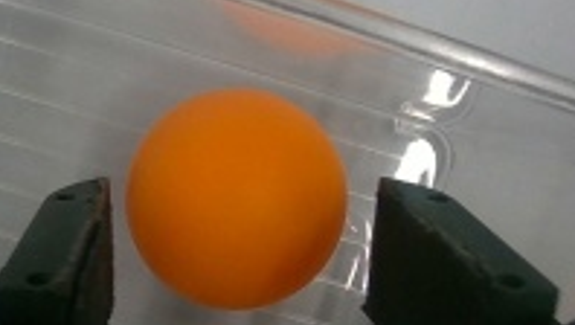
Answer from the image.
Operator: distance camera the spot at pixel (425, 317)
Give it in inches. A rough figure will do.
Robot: 3 inches
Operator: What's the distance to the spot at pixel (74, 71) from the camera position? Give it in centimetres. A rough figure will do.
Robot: 14 centimetres
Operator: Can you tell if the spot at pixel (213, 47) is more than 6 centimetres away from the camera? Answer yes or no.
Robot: Yes
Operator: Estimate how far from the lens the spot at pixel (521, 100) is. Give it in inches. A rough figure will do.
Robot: 6 inches
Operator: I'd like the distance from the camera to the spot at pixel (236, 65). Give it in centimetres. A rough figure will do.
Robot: 14 centimetres
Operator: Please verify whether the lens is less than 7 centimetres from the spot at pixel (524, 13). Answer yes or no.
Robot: No
